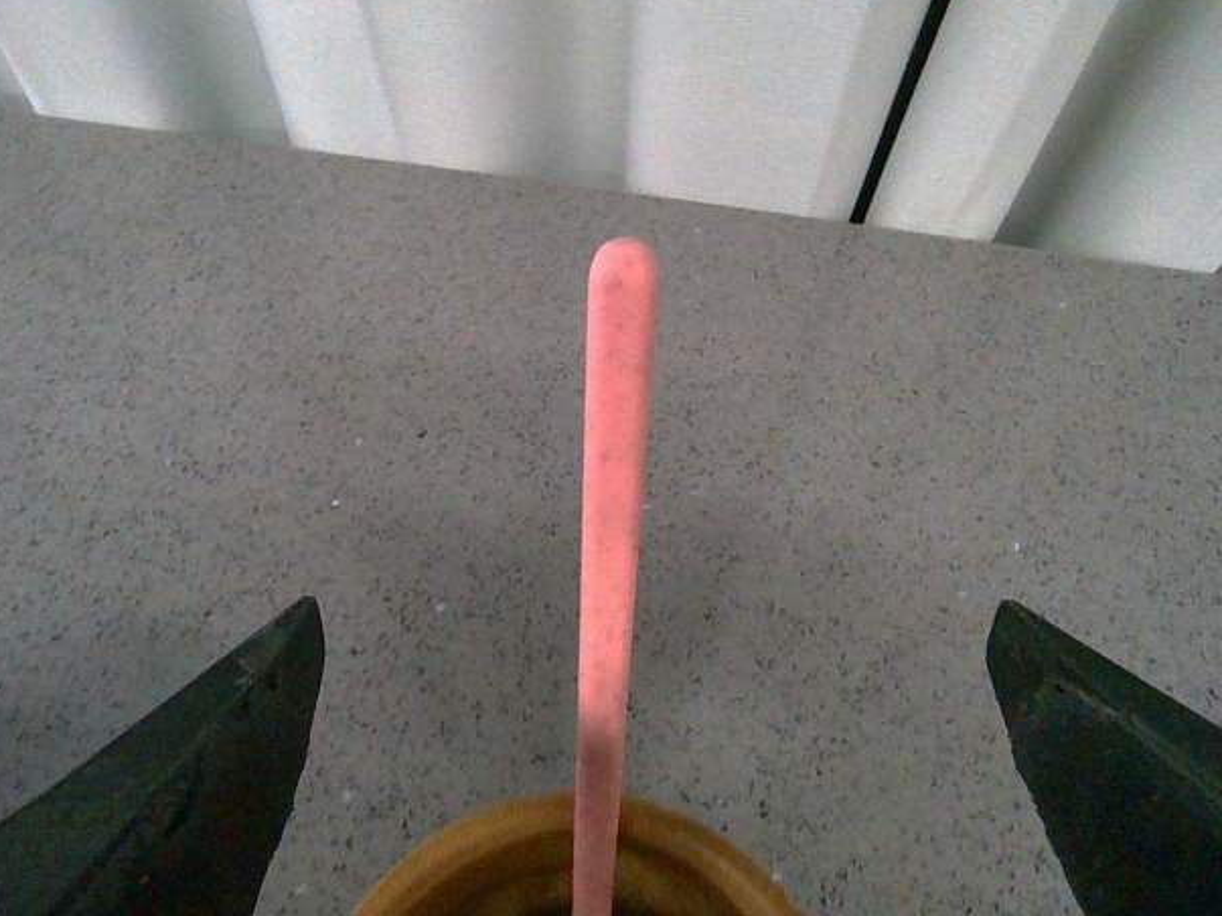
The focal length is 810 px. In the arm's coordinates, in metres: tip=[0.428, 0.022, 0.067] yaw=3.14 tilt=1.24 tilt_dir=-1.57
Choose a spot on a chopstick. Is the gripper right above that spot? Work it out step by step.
Chopstick: at (613, 552)
Going straight down, the gripper lands at: (638, 620)
Offset right in the image ≈ -0.003 m
Offset up in the image ≈ 0.001 m
Image right, in the arm's axes = (cos(yaw), sin(yaw)) = (cos(3.14), sin(3.14)) = (-1.000, 0.002)
Image up, in the arm's axes = (-sin(yaw), cos(yaw)) = (-0.002, -1.000)
Move = offset right × image right + offset up × image up = -0.003 × (-1.000, 0.002) + 0.001 × (-0.002, -1.000) = (0.003, -0.001) m
New position = tip + move = (0.428, 0.022) + (0.003, -0.001) = (0.431, 0.021) m
Length of the move = √(0.003² + (-0.001)²) = 0.003 m
Lined up (within 0.02 m)? 0.003 < 0.02, so yes
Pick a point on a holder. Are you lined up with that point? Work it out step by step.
Holder: at (459, 866)
Going straight down, the gripper lands at: (638, 620)
Offset right in the image ≈ -0.024 m
Offset up in the image ≈ -0.020 m
Image right, in the arm's axes = (cos(yaw), sin(yaw)) = (cos(3.14), sin(3.14)) = (-1.000, 0.002)
Image up, in the arm's axes = (-sin(yaw), cos(yaw)) = (-0.002, -1.000)
Move = offset right × image right + offset up × image up = -0.024 × (-1.000, 0.002) + (-0.020) × (-0.002, -1.000) = (0.024, 0.020) m
New position = tip + move = (0.428, 0.022) + (0.024, 0.020) = (0.452, 0.042) m
Length of the move = √(0.024² + 0.020²) = 0.031 m
Lined up (within 0.02 m)? 0.031 ≥ 0.02, so no
